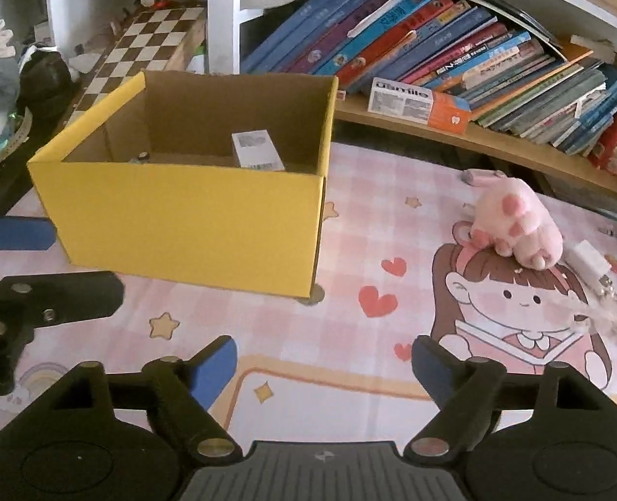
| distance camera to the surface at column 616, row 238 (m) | 0.41 |
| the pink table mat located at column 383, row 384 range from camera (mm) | 253 |
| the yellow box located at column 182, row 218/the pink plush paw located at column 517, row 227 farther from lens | pink plush paw |
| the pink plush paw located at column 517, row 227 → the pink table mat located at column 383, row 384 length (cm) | 21 |
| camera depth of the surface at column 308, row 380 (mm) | 253 |
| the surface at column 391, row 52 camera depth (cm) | 47 |
